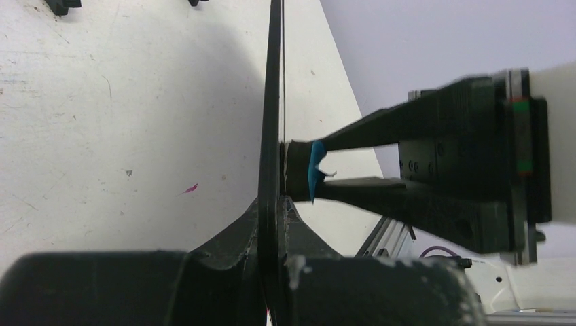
What's the depth to point x=140, y=190?
(a) 22.7 cm
(b) 88.4 cm
(c) 44.7 cm

(a) 22.7 cm

Point x=423, y=215 is how far from the camera?
(a) 7.4 cm
(b) 26.6 cm
(c) 3.9 cm
(d) 14.1 cm

(d) 14.1 cm

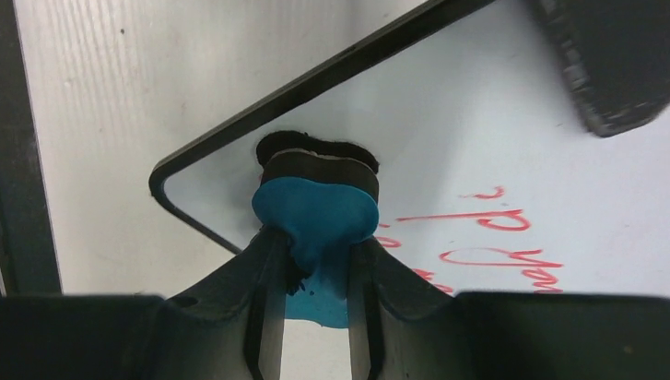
What's the depth to point x=269, y=318?
(a) 26.3 cm
(b) 9.1 cm
(c) 15.5 cm
(d) 44.8 cm

(b) 9.1 cm

Point x=616, y=274 is how far from the camera?
(a) 15.5 cm
(b) 62.0 cm
(c) 31.0 cm
(d) 7.8 cm

(a) 15.5 cm

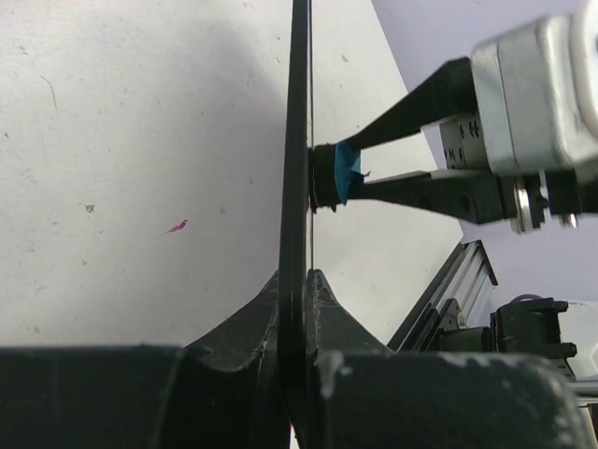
What's the depth to point x=502, y=338?
(a) 69.9 cm
(b) 42.1 cm

(b) 42.1 cm

Point x=48, y=57 is how far from the camera?
(a) 11.1 cm
(b) 23.7 cm
(c) 5.2 cm
(d) 50.7 cm

(b) 23.7 cm

